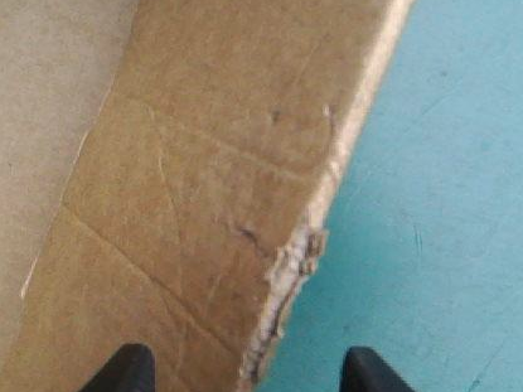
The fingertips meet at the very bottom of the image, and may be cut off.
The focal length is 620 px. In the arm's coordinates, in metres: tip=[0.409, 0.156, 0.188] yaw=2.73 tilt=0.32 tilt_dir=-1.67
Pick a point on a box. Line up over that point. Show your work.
Box: pixel (93, 148)
Spot straight below the gripper: (246, 390)
Offset right in the picture ≈ -0.060 m
Offset up in the picture ≈ 0.052 m
Picture right, in the arm's axes = (cos(yaw), sin(yaw)) = (cos(2.73), sin(2.73)) = (-0.916, 0.400)
Picture up, in the arm's axes = (-sin(yaw), cos(yaw)) = (-0.400, -0.916)
Move = offset right × picture right + offset up × picture up = -0.060 × (-0.916, 0.400) + 0.052 × (-0.400, -0.916) = (0.034, -0.072) m
Goal = tip + move = (0.409, 0.156) + (0.034, -0.072) = (0.443, 0.084) m
Length of the move = √(0.034² + (-0.072)²) = 0.080 m
Lined up before moving (within 0.02 m)? 0.080 ≥ 0.02, so no
